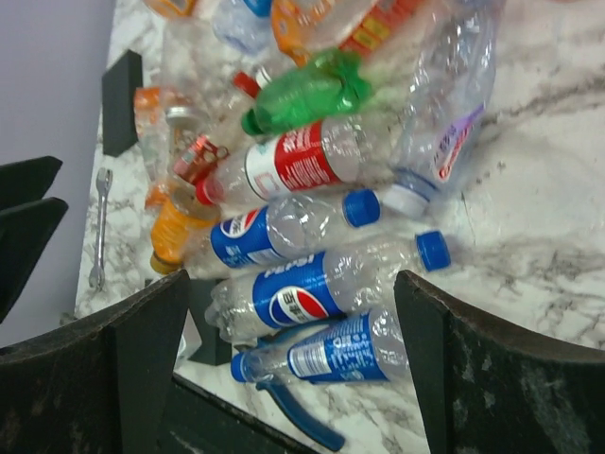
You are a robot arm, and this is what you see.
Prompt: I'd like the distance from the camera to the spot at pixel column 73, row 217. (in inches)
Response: About 29.3 inches.

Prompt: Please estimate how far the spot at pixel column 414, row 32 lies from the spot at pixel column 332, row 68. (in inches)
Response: Roughly 3.6 inches in a straight line.

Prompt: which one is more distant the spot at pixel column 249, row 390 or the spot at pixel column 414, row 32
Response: The spot at pixel column 249, row 390 is farther.

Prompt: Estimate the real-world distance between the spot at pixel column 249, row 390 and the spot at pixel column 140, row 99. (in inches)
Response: Around 16.0 inches.

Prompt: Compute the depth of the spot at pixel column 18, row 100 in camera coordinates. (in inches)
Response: Around 26.1 inches.

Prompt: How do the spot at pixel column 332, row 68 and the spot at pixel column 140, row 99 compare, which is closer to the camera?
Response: Looks like the spot at pixel column 332, row 68.

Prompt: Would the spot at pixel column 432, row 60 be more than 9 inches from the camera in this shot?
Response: yes

